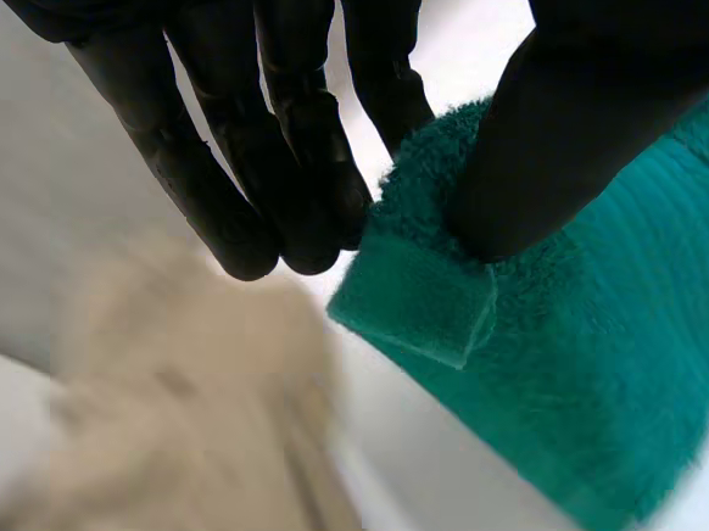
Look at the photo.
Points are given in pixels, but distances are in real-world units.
[request] Judging from the image, how far is pixel (x=15, y=275) from pixel (x=211, y=464)? No need to be exact.
[reply] Approximately 15 inches
[request] What's the distance from my viewpoint to pixel (x=325, y=413)? No need to be exact.
[reply] Approximately 13 inches
[request] Give me the depth of pixel (x=216, y=443). No need to be exact.
[reply] Approximately 14 inches
[request] Please determine whether pixel (x=473, y=91) is closer to the camera than pixel (x=15, y=275). (Y/N)
[reply] Y
[request] How far from the camera would you say pixel (x=448, y=16) is? No need to be exact.
[reply] Approximately 24 inches
[request] distance from camera to pixel (x=211, y=464)? No need to be exact.
[reply] Approximately 13 inches
[request] What's the depth of pixel (x=194, y=291) in this frame? No need to be exact.
[reply] Approximately 17 inches
[request] If I drew a straight line from pixel (x=448, y=16) to pixel (x=216, y=443), how long would it be? No need to be exact.
[reply] Approximately 23 inches
